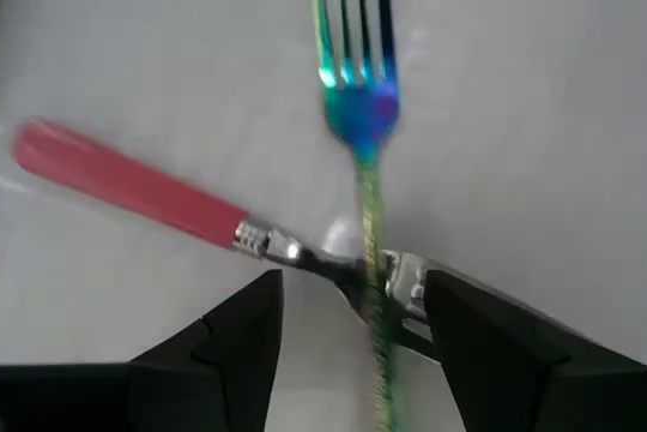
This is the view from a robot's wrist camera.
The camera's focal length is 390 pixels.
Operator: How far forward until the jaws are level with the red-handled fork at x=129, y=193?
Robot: 2.8 cm from the fingertips.
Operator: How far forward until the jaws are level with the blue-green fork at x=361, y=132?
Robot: 5.1 cm from the fingertips.
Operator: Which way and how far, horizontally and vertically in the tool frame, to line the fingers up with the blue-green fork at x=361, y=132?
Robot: Go 0.6 cm to the right and 3.6 cm up.
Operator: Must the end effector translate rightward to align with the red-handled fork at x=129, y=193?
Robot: No.
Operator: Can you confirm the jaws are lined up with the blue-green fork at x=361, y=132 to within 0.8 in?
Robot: No.
